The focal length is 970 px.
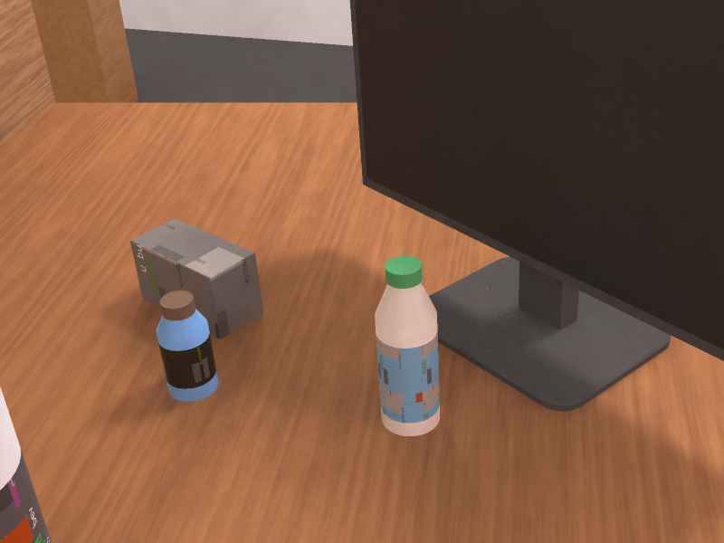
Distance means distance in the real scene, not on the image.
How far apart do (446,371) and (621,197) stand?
0.235 meters

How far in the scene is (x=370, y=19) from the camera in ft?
3.196

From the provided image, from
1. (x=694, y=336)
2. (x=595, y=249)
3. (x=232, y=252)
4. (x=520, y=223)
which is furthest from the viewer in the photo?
(x=232, y=252)

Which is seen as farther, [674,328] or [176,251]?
[176,251]

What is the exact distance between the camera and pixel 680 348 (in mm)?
921

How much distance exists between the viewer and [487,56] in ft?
2.833

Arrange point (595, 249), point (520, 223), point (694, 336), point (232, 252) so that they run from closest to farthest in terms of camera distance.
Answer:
point (694, 336), point (595, 249), point (520, 223), point (232, 252)

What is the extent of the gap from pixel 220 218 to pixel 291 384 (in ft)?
1.178

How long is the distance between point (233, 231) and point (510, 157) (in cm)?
41.4

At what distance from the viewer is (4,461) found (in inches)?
23.28

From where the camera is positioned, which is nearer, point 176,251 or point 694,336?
point 694,336

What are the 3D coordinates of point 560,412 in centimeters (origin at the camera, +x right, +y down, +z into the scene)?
(17.5, 12.4, 85.4)

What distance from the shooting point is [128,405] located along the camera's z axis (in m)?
0.901

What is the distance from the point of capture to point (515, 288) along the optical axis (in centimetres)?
101.1

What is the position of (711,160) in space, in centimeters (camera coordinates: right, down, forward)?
(26.0, -8.3, 72.0)

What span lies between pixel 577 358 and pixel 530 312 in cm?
8.3

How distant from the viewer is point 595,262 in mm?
856

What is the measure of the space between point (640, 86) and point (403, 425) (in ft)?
1.118

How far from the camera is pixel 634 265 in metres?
0.820

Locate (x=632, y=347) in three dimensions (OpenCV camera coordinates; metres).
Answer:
(0.255, 0.071, 0.912)

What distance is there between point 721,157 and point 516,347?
288 mm

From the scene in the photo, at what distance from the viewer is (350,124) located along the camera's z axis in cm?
143.7

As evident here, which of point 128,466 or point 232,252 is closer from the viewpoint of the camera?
point 128,466
